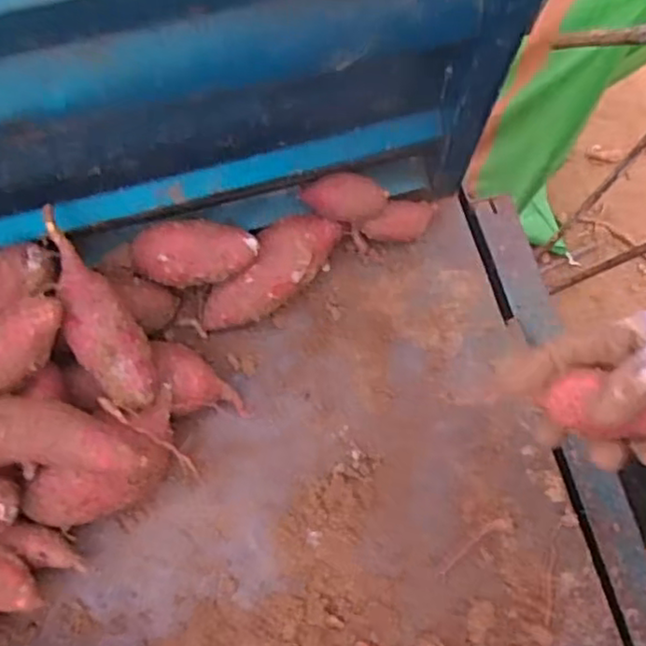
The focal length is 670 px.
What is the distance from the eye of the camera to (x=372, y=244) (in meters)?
0.568

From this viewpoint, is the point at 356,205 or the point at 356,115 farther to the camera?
the point at 356,205

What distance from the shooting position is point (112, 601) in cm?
50.0

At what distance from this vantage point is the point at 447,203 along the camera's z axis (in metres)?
0.587

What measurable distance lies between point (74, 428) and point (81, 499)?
66mm

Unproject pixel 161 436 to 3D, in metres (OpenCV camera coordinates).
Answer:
(-0.116, 0.081, 0.479)

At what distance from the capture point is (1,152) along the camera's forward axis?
39.7cm

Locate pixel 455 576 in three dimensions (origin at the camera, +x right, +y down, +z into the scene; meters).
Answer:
(0.100, 0.192, 0.506)

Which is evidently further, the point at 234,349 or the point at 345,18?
the point at 234,349

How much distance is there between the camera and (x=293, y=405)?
1.787ft

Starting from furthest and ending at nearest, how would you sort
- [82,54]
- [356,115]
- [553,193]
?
[553,193] > [356,115] > [82,54]

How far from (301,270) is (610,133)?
1.020 m

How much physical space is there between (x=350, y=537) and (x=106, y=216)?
0.984 ft

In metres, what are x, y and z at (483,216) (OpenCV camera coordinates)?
(0.144, -0.096, 0.601)

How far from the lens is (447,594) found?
1.650ft

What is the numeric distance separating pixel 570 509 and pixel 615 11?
41.5 centimetres

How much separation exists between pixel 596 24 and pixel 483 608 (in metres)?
0.502

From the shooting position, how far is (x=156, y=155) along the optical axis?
438mm

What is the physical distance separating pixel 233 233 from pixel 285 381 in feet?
0.428

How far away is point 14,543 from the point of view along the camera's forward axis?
1.529 feet

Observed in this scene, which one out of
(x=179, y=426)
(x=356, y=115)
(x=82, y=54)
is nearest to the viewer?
(x=82, y=54)

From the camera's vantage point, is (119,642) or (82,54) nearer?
(82,54)

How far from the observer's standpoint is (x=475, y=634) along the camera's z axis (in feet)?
1.620
